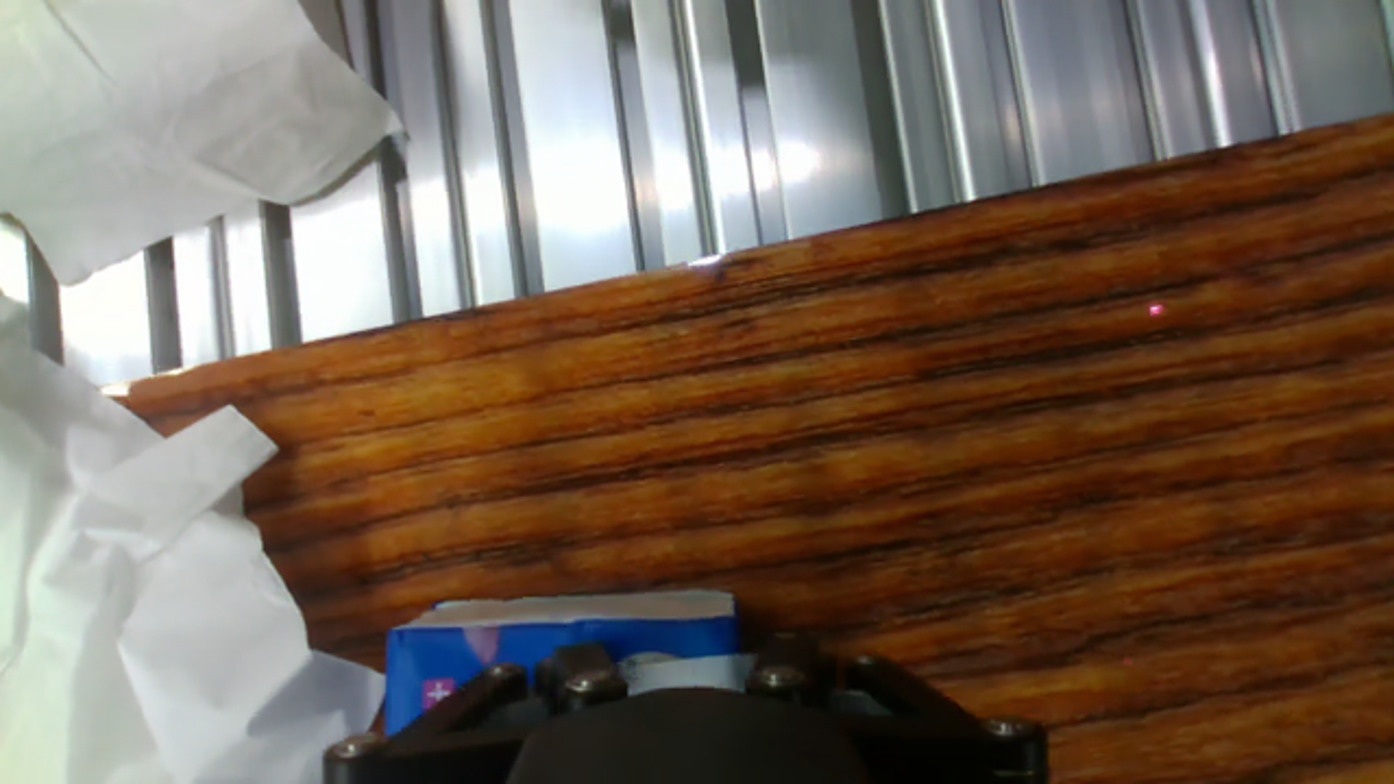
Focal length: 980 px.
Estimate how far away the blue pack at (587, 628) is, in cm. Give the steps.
True size ≈ 9.7 cm
Opposite edges: (385, 676), (729, 595)
Size in pixels = sqrt((729 - 385)^2 + (676 - 595)^2) = 353 px
Depth = focal length * true size / size in pixels = 980 * 9.7 / 353 = 26.9 cm
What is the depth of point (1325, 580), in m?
0.288
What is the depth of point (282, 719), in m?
0.275
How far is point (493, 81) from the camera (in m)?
0.322
